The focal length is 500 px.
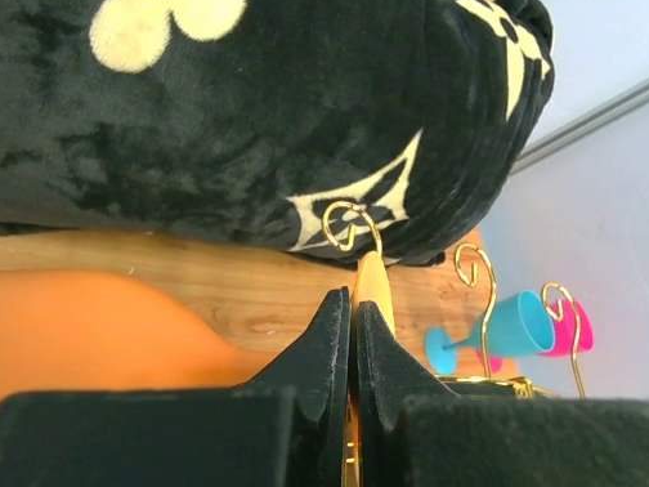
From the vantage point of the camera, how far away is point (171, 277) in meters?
0.523

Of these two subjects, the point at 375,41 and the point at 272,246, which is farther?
the point at 272,246

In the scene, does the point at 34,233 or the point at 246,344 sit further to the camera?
the point at 246,344

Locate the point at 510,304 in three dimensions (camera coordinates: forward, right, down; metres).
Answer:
(0.650, 0.246, 0.081)

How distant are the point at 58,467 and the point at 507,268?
3.402 feet

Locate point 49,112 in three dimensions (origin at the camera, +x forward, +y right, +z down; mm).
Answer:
(327, -174, -83)

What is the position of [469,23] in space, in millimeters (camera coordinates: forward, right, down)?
(478, 141, -213)

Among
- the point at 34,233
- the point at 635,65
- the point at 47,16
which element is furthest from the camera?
the point at 635,65

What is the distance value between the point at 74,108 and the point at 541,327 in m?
0.610

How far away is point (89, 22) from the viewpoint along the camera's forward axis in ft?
0.990

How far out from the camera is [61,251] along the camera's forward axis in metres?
0.463

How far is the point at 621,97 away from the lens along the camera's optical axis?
846 millimetres

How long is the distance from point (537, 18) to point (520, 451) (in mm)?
692

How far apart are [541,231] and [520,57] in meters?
0.504

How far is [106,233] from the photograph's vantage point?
1.629 ft

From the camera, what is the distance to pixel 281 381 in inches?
3.36

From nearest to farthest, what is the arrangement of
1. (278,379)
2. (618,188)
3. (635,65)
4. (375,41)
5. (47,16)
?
(278,379)
(47,16)
(375,41)
(635,65)
(618,188)

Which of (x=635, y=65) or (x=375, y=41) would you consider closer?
(x=375, y=41)

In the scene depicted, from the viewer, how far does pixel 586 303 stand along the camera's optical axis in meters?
0.867

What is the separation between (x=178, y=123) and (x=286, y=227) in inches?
5.95

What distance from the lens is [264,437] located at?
3.5 centimetres

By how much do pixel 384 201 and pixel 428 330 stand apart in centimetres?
34.5

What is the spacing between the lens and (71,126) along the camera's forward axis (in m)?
0.332
